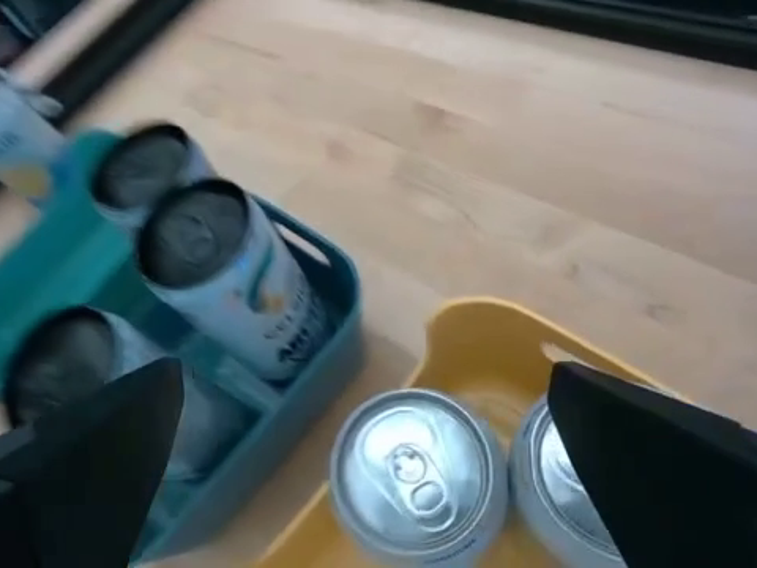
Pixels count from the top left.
In this wrist-cam shot, is the yellow tray near (x=492, y=330) right of the fingers? Reply YES or NO.

YES

How far to go forward till I'm level with the yellow tray near (x=492, y=330), in centimetres?

13.4 cm

